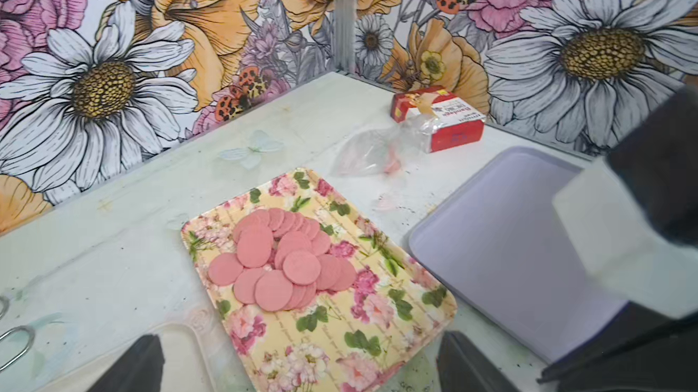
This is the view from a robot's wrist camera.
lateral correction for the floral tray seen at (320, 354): right
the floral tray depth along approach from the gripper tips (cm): 16.6
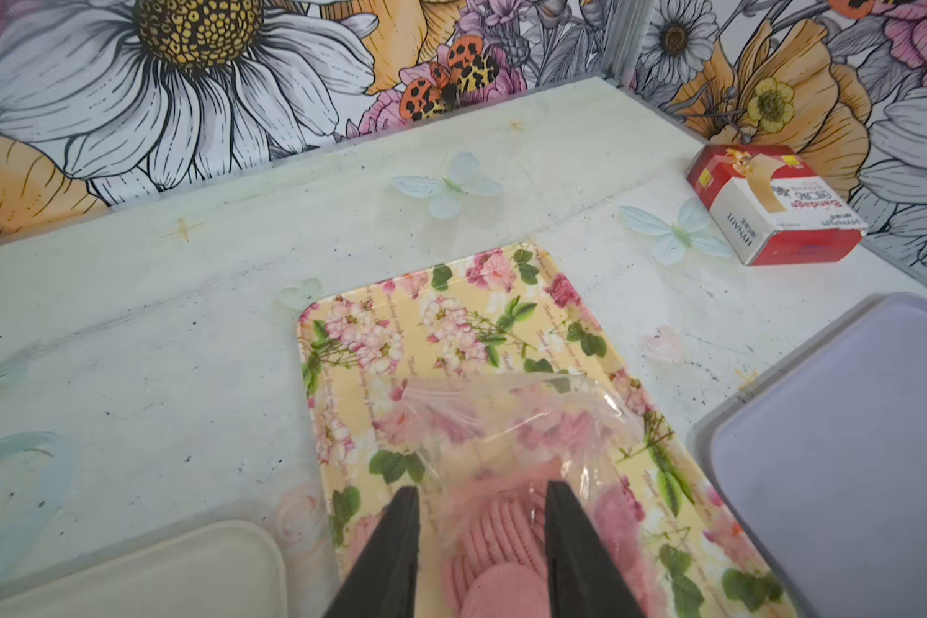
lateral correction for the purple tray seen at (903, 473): right
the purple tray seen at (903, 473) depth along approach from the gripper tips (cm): 13.5
